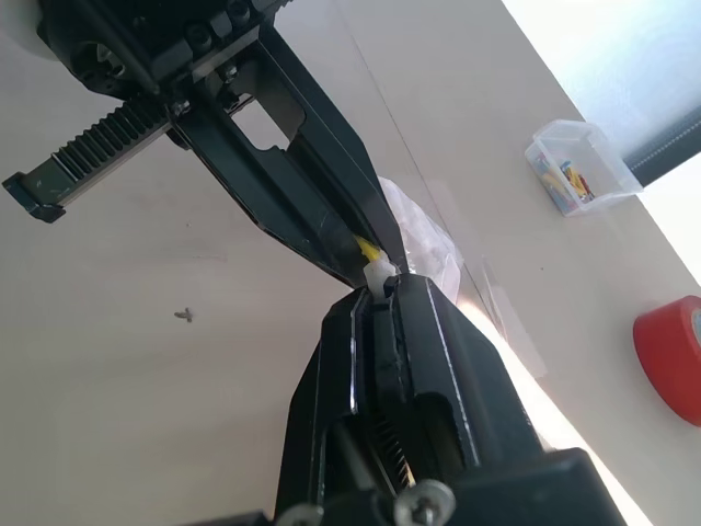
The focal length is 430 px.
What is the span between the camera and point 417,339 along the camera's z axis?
68 mm

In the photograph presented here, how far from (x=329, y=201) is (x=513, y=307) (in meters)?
0.29

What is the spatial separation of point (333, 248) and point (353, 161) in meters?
0.02

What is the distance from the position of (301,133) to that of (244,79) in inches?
1.02

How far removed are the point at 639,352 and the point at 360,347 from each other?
17.52 inches

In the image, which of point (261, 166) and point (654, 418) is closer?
point (261, 166)

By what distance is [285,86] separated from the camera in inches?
4.51

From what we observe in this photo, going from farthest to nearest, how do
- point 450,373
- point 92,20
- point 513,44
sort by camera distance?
point 513,44 > point 92,20 > point 450,373

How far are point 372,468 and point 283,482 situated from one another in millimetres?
13

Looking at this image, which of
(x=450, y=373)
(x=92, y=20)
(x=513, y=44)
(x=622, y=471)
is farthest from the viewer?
(x=513, y=44)

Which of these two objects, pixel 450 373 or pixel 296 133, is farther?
pixel 296 133

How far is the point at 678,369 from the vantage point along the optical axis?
368mm

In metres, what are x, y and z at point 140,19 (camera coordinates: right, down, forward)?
(-0.045, -0.054, 0.094)

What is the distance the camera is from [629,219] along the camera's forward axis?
0.58 meters

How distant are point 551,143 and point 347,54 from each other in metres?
0.25

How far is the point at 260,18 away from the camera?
0.11m

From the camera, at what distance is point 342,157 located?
0.11 metres

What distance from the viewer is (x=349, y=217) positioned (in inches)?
4.57

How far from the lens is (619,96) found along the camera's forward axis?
0.84 metres

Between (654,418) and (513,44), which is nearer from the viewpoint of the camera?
(654,418)

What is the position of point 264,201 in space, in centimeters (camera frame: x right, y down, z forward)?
(-2.2, -1.6, 11.6)

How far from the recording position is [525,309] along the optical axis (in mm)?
366

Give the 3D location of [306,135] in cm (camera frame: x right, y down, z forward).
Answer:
(-1.0, -3.3, 11.3)
